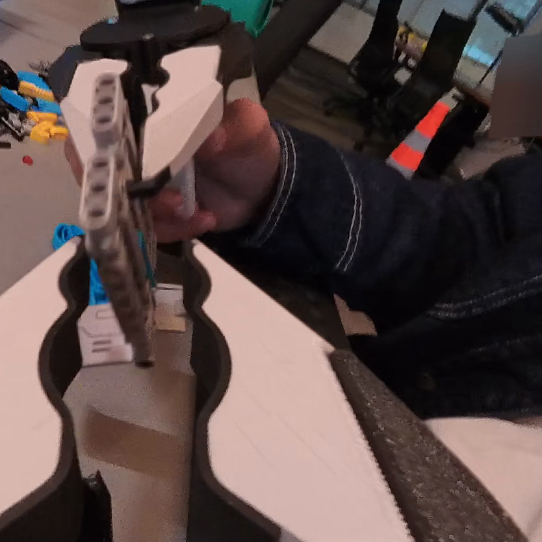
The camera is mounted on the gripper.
Prompt: What distance is pixel 62,429 from the camera at?
Response: Approx. 72 millimetres

Prompt: Could you check which is nearer to the camera, pixel 64,483 or pixel 462,402?
Response: Pixel 64,483

Prompt: Answer this for the image: pixel 218,78 closer to the camera than pixel 412,421? Reply YES or NO.
Response: NO

